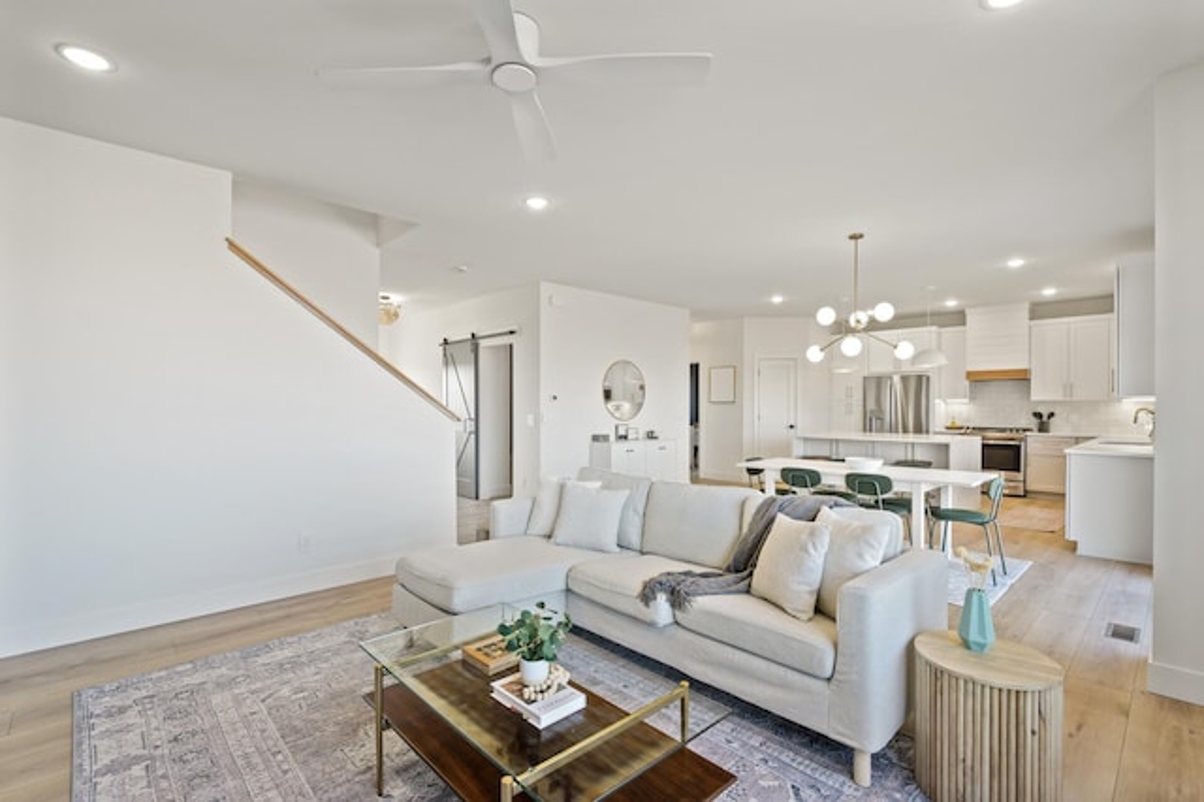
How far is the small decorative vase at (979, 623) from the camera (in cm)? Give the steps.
Opposite edges: (976, 587), (976, 652)
Real size: about 21.8 cm
Apparent size = 652 - 587 = 65 px
Focal length: about 560 px
Distance from the camera = focal length * real size / apparent size = 560 * 21.8 / 65 = 187.8 cm
